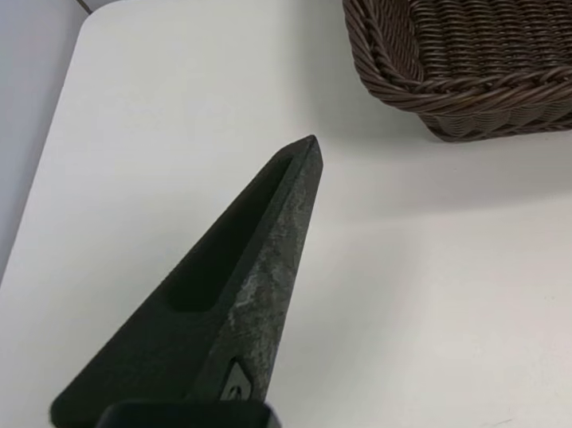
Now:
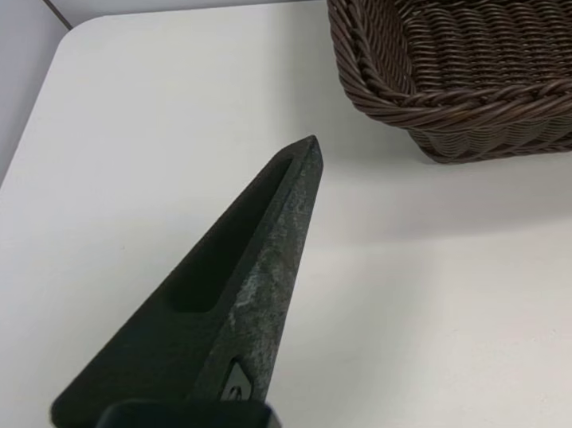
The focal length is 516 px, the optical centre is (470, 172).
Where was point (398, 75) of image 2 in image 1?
[407, 59]
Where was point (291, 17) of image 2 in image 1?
[303, 0]
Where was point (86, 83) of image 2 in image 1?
[109, 66]
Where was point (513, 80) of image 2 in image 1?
[515, 62]
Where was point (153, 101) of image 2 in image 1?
[173, 83]
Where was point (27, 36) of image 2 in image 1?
[51, 21]
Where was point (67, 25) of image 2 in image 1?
[87, 9]
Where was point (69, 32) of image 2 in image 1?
[89, 16]
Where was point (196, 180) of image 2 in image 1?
[218, 158]
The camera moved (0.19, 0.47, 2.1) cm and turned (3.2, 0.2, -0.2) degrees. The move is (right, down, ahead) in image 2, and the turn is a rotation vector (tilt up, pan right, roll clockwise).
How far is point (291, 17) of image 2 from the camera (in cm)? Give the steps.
In image 1: (303, 0)
Lens distortion: small
Without the rotation = (303, 0) rotated by (-3.2, -0.2, 0.2) degrees = (304, 31)
Parallax in y = 31 - 17 = 14 px
Pixels from centre = 31 - 172 = -141 px
Depth = (focal length × move down - pixels from centre × move ahead) / parallax = (516 × 0.47 - (-141) × 2.1) / 14 = (242.52 - (-296.1)) / 14 = 538.62 / 14 = 38.5 cm
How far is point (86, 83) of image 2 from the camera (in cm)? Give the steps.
In image 1: (109, 66)
Lens distortion: too large to triangulate
Depth ≈ 35.5 cm
